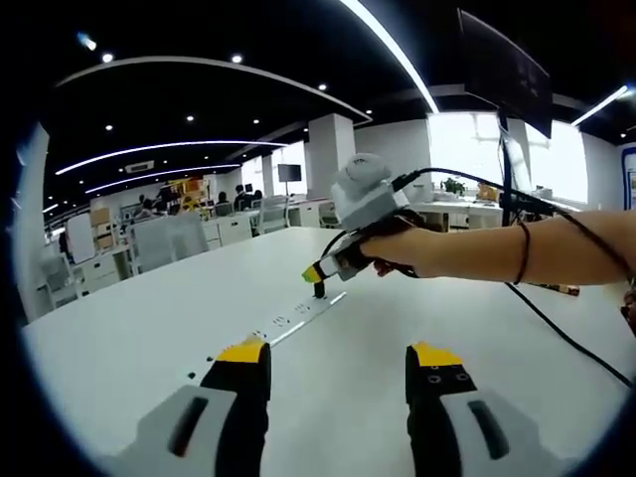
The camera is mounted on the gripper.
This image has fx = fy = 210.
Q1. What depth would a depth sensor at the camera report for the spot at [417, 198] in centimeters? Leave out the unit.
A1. 204.5

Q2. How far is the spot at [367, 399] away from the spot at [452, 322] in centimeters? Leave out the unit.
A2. 15.6

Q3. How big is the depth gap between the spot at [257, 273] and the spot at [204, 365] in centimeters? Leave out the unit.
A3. 28.2

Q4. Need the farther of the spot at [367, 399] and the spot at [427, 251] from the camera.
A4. spot at [427, 251]

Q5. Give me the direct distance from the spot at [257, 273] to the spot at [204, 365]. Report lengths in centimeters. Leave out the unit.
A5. 29.3

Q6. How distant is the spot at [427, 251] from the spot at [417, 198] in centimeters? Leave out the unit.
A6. 206.5

